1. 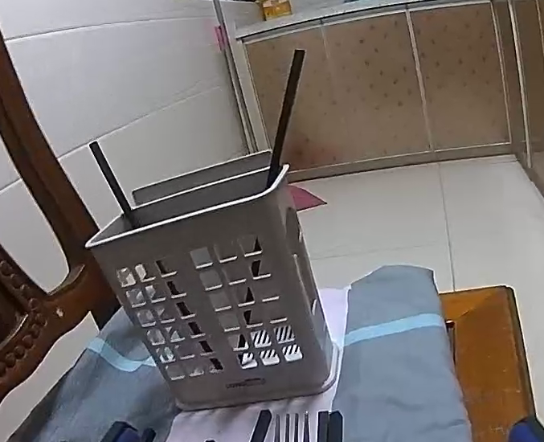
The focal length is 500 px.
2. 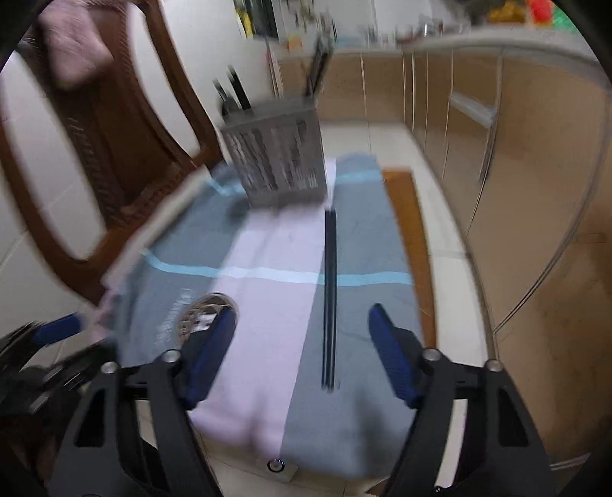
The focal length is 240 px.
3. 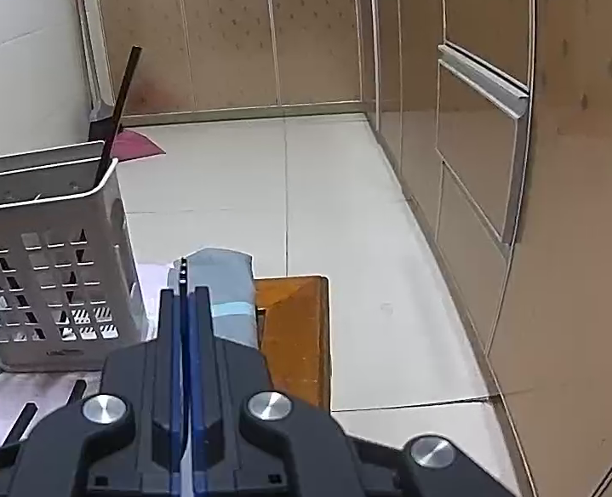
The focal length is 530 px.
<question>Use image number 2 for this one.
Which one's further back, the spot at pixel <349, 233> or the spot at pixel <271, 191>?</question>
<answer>Between the spot at pixel <349, 233> and the spot at pixel <271, 191>, the one lying at greater depth is the spot at pixel <271, 191>.</answer>
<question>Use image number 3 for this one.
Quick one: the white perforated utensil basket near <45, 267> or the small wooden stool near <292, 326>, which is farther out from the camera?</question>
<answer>When the small wooden stool near <292, 326> and the white perforated utensil basket near <45, 267> are compared by camera distance, the farther is the small wooden stool.</answer>
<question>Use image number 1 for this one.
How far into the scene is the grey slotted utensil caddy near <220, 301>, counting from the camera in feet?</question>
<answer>From the lens, the grey slotted utensil caddy near <220, 301> is about 1.1 ft away.</answer>
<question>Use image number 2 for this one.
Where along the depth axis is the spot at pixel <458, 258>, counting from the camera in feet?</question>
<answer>The distance from the camera to the spot at pixel <458, 258> is 2.4 ft.</answer>
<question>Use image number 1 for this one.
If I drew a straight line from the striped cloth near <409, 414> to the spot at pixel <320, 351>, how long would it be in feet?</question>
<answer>As the crow flies, the striped cloth near <409, 414> to the spot at pixel <320, 351> is 0.3 ft.</answer>
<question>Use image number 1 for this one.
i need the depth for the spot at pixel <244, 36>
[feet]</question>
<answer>The spot at pixel <244, 36> lies at roughly 7.1 ft from the camera.</answer>
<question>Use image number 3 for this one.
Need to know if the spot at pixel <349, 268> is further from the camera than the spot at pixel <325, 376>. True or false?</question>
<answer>true</answer>
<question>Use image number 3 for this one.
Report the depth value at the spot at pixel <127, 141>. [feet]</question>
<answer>The camera sees the spot at pixel <127, 141> at a depth of 6.6 ft.</answer>
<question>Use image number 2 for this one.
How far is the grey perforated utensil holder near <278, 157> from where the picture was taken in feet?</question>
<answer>The depth at the grey perforated utensil holder near <278, 157> is 1.0 ft.</answer>
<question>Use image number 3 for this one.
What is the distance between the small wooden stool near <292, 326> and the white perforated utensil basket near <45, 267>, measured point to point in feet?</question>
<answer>The small wooden stool near <292, 326> and the white perforated utensil basket near <45, 267> sit about 0.7 ft from each other.</answer>
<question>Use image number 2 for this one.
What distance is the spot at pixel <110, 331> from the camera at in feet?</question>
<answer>The range from the camera to the spot at pixel <110, 331> is 0.7 ft.</answer>
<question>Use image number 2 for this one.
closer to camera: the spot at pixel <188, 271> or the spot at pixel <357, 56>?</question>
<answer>Of the spot at pixel <188, 271> and the spot at pixel <357, 56>, the camera is closer to the spot at pixel <188, 271>.</answer>
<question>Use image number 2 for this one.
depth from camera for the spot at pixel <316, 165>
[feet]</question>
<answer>The image puts the spot at pixel <316, 165> at a depth of 1.0 ft.</answer>
